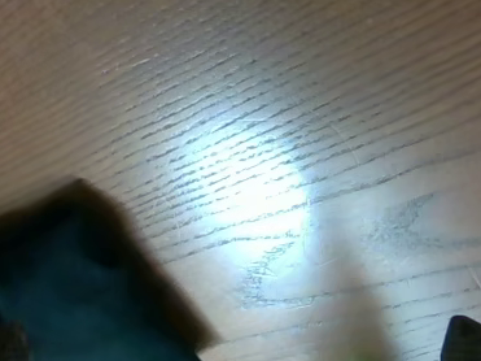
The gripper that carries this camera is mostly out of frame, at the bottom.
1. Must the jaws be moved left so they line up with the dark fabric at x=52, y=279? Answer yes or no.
Yes.
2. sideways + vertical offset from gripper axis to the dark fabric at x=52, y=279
96 mm to the left, then 61 mm down.
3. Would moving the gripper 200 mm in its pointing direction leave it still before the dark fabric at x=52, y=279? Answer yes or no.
No.
